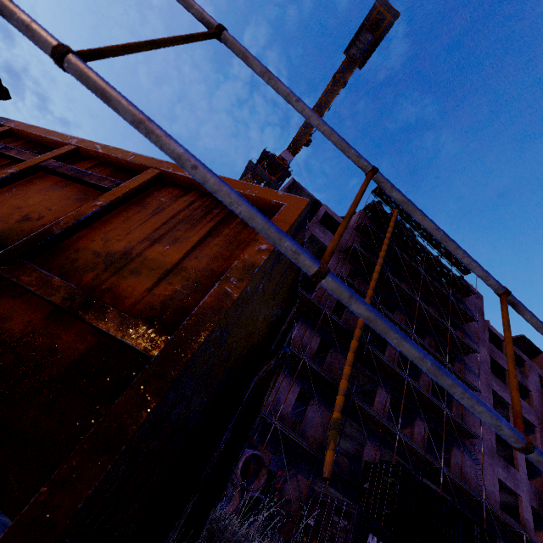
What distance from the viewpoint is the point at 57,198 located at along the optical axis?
1.61 meters

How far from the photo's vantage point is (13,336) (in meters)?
0.98

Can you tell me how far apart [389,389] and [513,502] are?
60.6 feet

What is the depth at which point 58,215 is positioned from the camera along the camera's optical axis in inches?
58.8

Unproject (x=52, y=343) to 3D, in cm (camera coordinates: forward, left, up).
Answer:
(96, 78, -25)

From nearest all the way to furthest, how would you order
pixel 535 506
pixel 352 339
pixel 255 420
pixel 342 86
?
1. pixel 255 420
2. pixel 352 339
3. pixel 535 506
4. pixel 342 86

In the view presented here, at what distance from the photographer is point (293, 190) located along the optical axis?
27969mm

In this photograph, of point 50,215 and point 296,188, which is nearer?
point 50,215

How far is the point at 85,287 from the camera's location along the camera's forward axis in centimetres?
114

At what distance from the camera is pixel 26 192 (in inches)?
65.1

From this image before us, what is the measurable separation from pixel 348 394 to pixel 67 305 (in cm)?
1838

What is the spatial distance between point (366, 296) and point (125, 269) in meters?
22.6

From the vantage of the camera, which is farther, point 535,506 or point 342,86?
point 342,86

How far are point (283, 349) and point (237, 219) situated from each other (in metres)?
0.91

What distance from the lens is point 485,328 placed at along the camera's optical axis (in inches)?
1248

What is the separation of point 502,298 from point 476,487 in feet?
97.0

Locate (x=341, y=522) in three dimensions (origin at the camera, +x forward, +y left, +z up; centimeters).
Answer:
(1038, -267, -958)

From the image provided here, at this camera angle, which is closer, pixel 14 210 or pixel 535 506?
pixel 14 210

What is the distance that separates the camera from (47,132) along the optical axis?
2.13 meters

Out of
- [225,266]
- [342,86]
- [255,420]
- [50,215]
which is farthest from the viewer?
[342,86]

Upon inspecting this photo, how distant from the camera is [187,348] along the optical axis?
0.88m

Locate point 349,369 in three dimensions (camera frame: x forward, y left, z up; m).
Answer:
(16.69, -4.82, -6.02)

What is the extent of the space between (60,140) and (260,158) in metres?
45.8
